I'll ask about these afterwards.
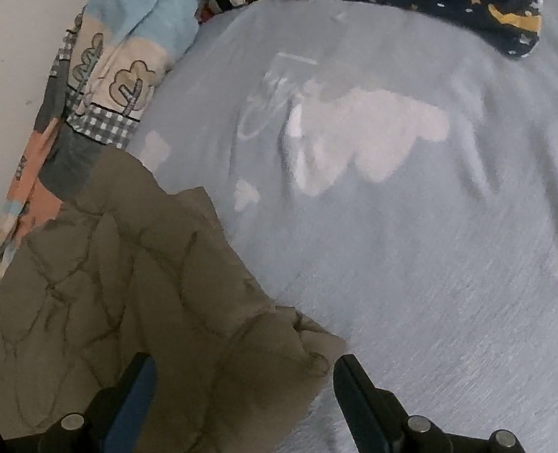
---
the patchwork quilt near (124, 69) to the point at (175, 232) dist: 42.3 cm
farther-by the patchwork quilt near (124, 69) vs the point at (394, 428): 38.5 cm
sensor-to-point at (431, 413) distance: 13.4 cm
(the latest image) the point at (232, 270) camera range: 16.8 cm
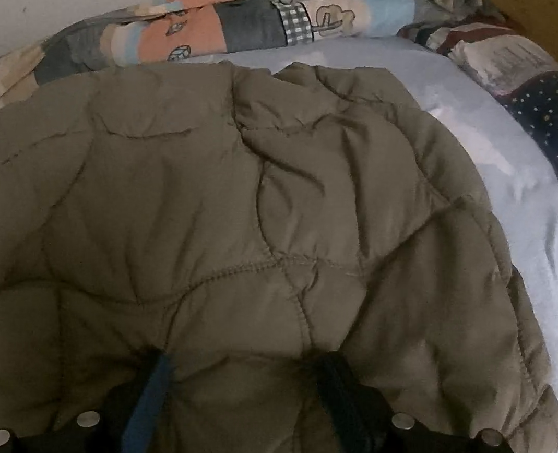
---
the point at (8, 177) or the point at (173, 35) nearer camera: the point at (8, 177)
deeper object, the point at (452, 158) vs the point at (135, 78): the point at (135, 78)
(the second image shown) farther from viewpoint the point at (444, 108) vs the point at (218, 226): the point at (444, 108)
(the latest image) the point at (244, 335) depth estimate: 10.5 cm
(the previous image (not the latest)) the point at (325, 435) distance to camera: 15.7 cm
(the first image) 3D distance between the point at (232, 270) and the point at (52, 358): 18.1 cm
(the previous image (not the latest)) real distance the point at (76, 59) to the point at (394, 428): 71.6 cm
